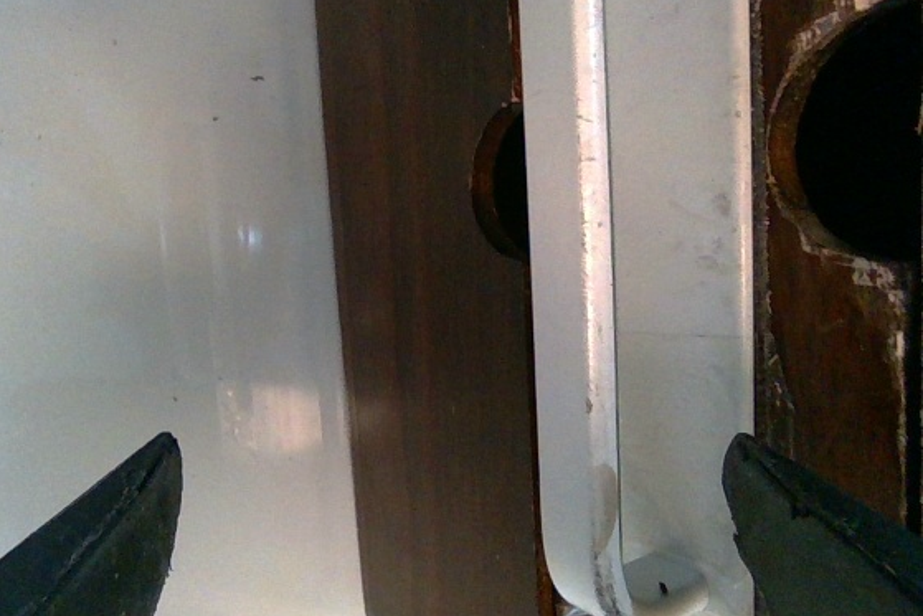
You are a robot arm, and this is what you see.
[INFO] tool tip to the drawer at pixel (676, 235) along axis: 33 millimeters
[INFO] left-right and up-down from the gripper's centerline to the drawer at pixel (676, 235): 43 millimeters to the right; 22 millimeters up
